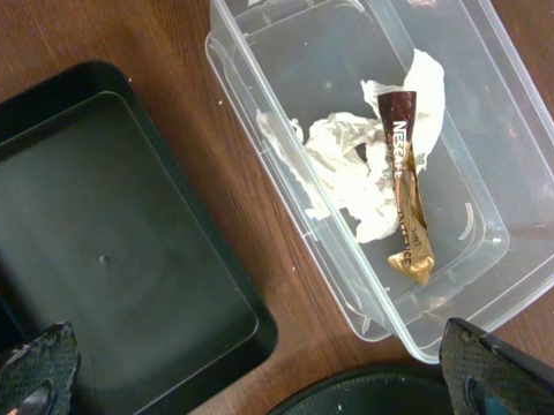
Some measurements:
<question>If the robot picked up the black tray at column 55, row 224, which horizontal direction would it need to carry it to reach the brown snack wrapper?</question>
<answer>right</answer>
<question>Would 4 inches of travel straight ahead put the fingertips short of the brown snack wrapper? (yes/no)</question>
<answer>yes</answer>
